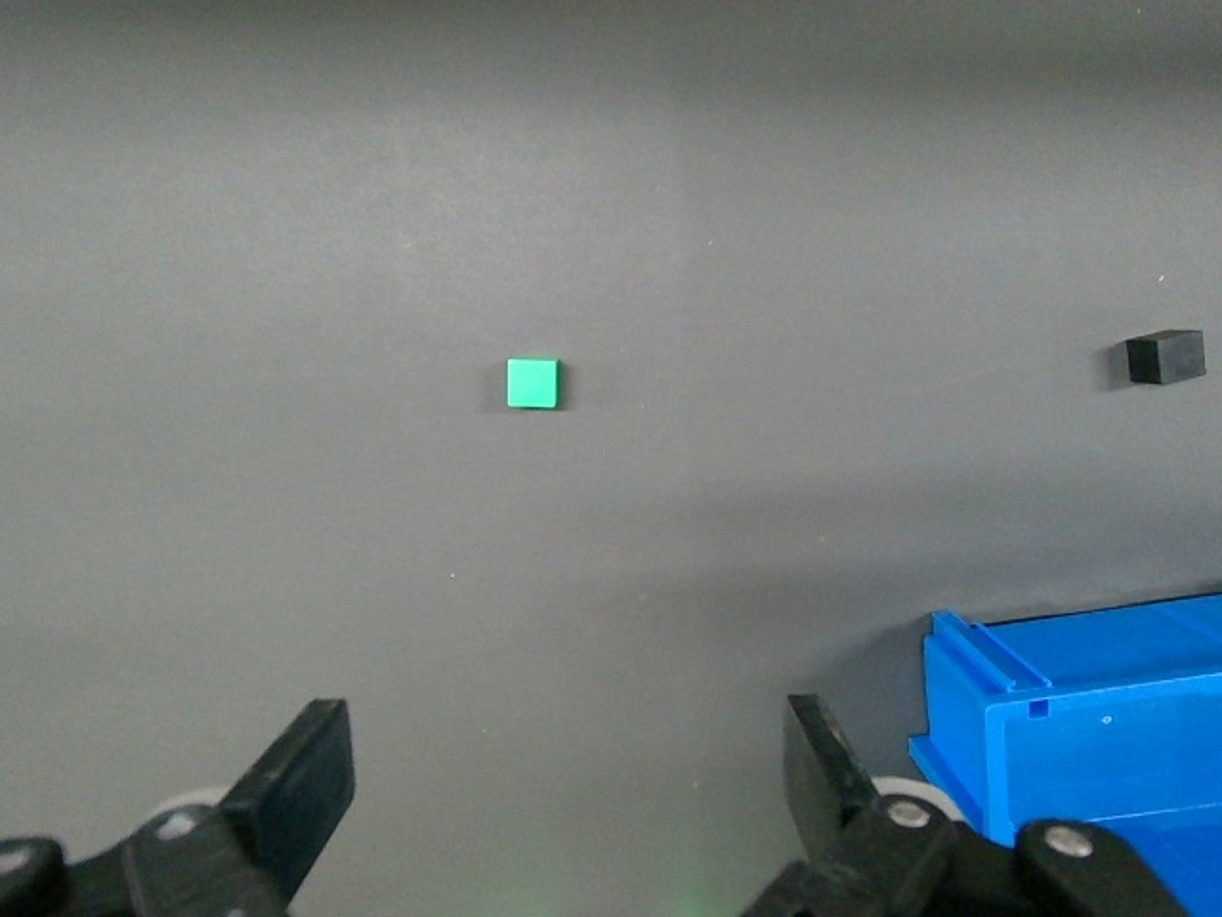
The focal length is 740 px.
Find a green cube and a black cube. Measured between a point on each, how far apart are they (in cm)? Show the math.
Green cube: pixel (531, 386), depth ≈ 56.2 cm
Black cube: pixel (1165, 358), depth ≈ 55.3 cm
Difference across the image ≈ 47.9 cm
Depth difference = 56.2 − 55.3 = 0.9 cm
Total distance = √(difference across the image² + depth difference²) = √(47.9² + 0.9²) = 47.9 cm
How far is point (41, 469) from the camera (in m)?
0.60
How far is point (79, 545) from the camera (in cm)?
61.4
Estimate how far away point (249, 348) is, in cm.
58.2
